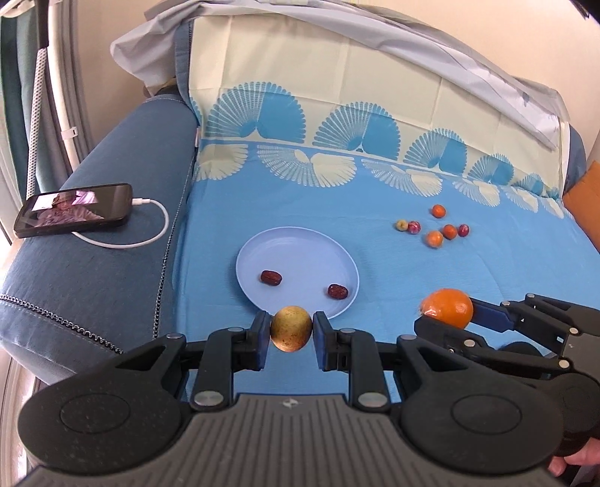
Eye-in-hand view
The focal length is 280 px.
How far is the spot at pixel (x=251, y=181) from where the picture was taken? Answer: 64.1 centimetres.
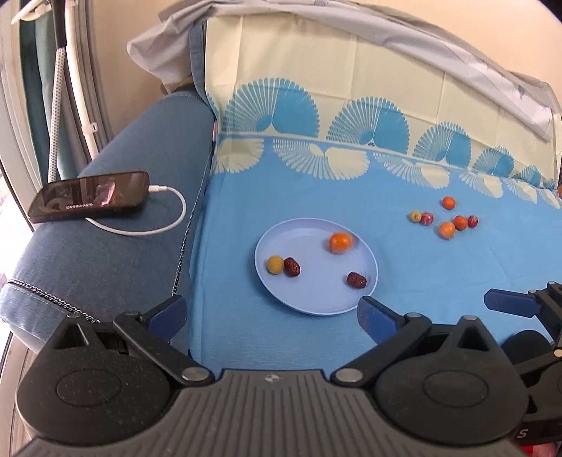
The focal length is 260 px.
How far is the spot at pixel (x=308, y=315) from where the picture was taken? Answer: 35.6 centimetres.
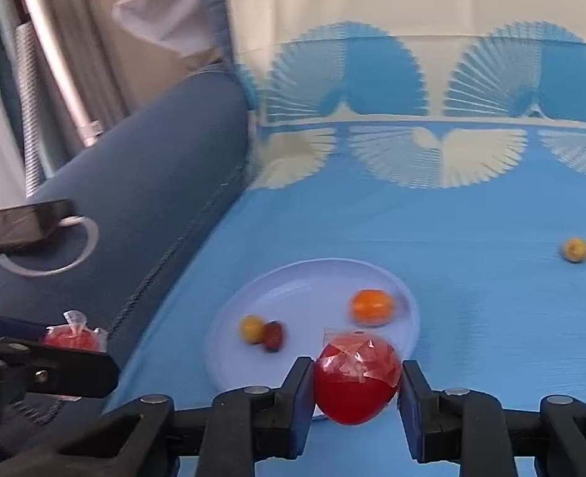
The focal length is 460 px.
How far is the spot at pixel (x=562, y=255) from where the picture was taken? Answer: 43.9 centimetres.
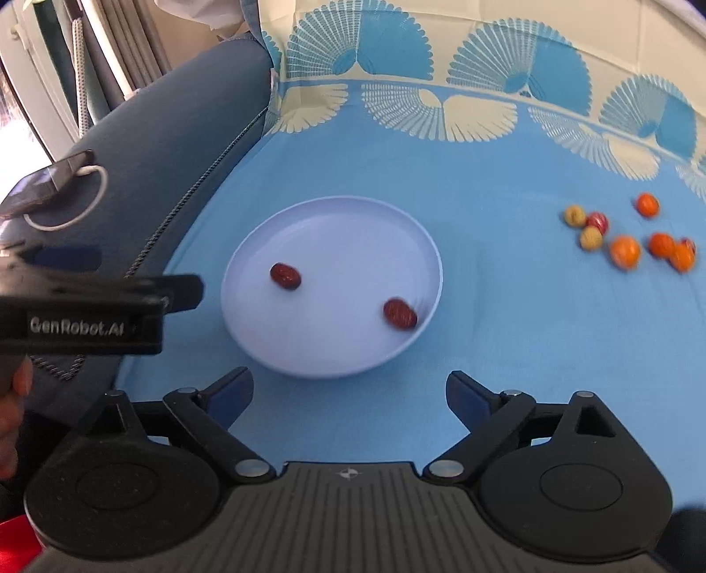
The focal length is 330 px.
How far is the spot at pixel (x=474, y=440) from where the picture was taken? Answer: 6.7 centimetres.
